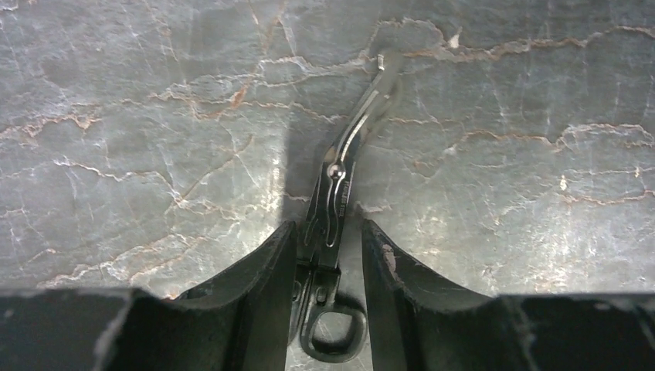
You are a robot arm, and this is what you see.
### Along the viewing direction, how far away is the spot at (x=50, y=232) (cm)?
15.4cm

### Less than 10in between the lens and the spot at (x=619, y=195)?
yes

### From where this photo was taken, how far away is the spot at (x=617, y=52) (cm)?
13.8cm

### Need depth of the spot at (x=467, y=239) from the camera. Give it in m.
0.152m

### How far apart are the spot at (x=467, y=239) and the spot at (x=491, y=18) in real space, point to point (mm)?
95mm

